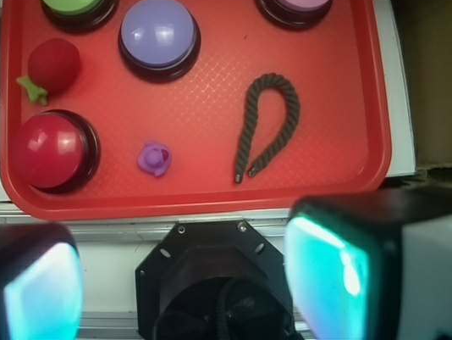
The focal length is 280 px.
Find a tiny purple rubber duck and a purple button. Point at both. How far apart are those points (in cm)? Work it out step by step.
Tiny purple rubber duck: pixel (154, 158), depth: about 26.8 cm
Purple button: pixel (159, 36), depth: about 26.2 cm
Offset in the image plane: about 11.5 cm
Depth offset = 26.8 - 26.2 = 0.6 cm
Distance = sqrt(offset in the image plane^2 + depth offset^2) = sqrt(11.5^2 + 0.6^2) = 11.5 cm
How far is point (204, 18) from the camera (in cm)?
30.3
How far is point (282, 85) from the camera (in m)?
0.290
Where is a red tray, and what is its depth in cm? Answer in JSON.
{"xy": [201, 187], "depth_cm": 28.8}
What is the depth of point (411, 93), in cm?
30.4
